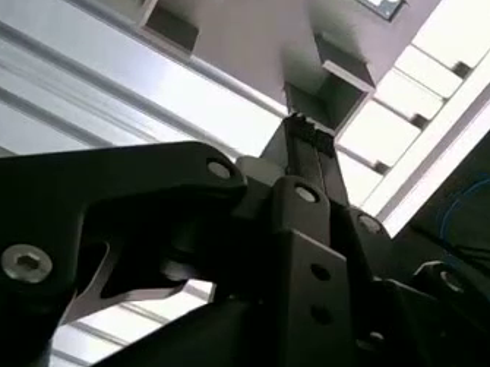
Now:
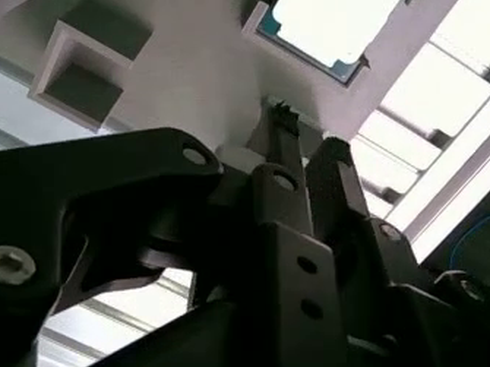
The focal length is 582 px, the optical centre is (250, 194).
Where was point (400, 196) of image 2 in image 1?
[426, 121]
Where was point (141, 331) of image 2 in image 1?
hidden
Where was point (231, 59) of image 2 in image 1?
[292, 1]
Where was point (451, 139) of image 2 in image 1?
[470, 70]
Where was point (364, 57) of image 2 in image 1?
out of view
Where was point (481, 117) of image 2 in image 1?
out of view
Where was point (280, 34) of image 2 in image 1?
out of view
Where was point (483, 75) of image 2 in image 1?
out of view
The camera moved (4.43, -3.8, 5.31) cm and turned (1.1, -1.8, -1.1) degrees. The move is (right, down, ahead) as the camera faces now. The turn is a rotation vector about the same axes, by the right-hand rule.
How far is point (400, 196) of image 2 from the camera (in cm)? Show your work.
Same point in image 1: (426, 121)
Lens distortion: small
With the camera's turn undone = (426, 121) rotated by (-1.1, 1.8, 1.1) degrees = (447, 135)
Disparity in y = 135 - 196 = -61 px
Pixels from centre = 135 - 194 = -59 px
Depth = (focal length * move down - pixels from centre * move ahead) / disparity = (582 * (-3.8) - (-59) * 5.31) / (-61) = (-2211.6 - (-313.29)) / (-61) = -1898.31 / (-61) = 31.1 cm
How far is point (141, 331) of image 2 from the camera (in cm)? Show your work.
Same point in image 1: hidden, so can't triangulate
Depth by eye ~ 37.9 cm
